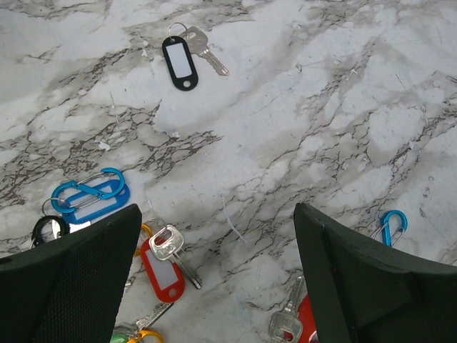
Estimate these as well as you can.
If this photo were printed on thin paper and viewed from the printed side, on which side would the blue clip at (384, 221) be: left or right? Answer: right
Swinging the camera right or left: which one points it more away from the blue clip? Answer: left
